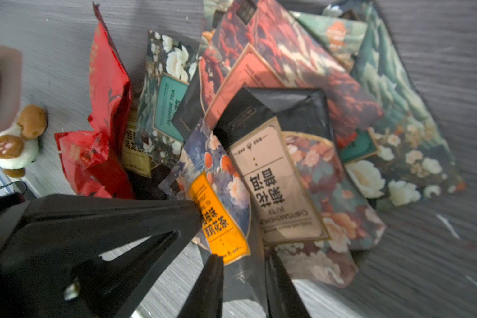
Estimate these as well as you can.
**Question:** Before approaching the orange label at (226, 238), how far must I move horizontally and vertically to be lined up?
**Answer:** Left: 12 mm, up: 5 mm.

